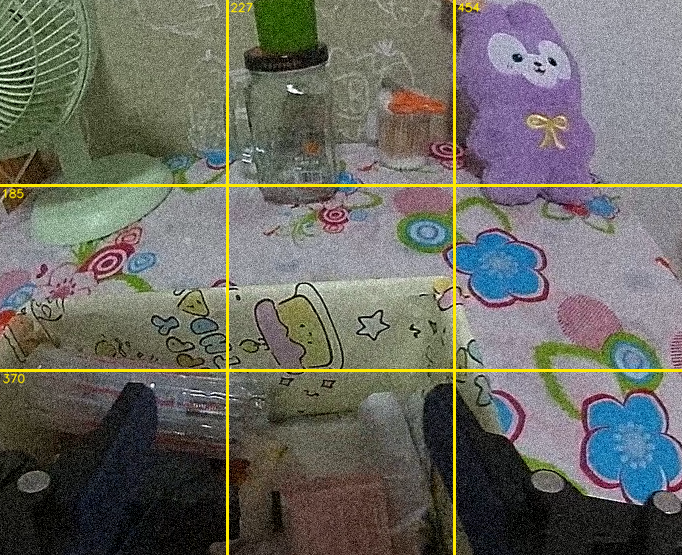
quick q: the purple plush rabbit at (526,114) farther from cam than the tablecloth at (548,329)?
yes
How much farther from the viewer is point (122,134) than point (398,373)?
30.4 cm
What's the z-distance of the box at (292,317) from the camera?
17.6 cm
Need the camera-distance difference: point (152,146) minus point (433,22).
8.8 cm
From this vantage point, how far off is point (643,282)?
30.9 cm
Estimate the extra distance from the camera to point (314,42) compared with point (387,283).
16.1 cm
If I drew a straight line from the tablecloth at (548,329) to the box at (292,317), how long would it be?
19.1 cm
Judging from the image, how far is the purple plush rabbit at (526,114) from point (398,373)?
29.2 cm
